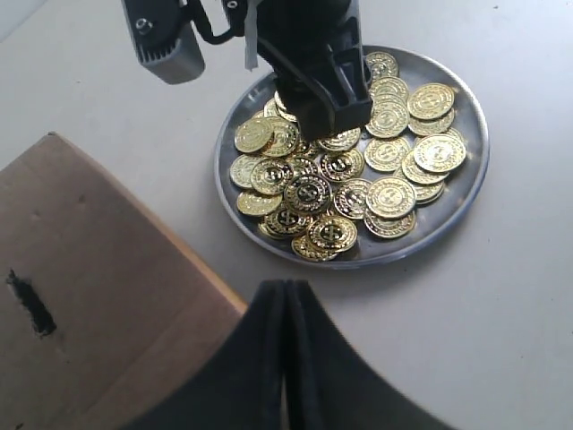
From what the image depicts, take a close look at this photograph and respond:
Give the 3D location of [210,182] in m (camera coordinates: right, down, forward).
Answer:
(-0.060, -0.011, 0.357)

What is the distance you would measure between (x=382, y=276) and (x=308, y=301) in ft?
0.648

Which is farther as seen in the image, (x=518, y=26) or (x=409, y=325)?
(x=518, y=26)

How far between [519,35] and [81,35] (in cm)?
44.4

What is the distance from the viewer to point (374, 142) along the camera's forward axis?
34.0cm

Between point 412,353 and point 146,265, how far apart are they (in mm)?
161

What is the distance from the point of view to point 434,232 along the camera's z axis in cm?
27.8

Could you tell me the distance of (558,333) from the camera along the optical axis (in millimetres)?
249

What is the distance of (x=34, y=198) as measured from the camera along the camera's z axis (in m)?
0.243

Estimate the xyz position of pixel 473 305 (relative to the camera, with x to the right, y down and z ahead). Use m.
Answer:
(0.113, 0.066, 0.267)

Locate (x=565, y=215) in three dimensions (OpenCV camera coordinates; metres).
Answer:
(0.177, 0.013, 0.281)

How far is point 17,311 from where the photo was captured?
21.0 centimetres

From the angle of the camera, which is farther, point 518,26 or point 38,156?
point 518,26

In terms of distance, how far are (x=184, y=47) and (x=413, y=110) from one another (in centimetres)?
19.2

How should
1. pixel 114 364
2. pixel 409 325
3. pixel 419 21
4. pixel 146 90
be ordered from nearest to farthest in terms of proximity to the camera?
pixel 114 364 < pixel 409 325 < pixel 419 21 < pixel 146 90

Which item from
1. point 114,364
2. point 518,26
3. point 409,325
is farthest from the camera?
point 518,26

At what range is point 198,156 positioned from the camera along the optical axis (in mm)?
375

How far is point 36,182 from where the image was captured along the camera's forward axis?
249mm

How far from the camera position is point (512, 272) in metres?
0.271

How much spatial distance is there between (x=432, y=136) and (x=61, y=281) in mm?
257

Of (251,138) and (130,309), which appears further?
(251,138)

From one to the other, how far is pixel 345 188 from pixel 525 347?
0.481 ft

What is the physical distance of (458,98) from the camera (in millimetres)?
331
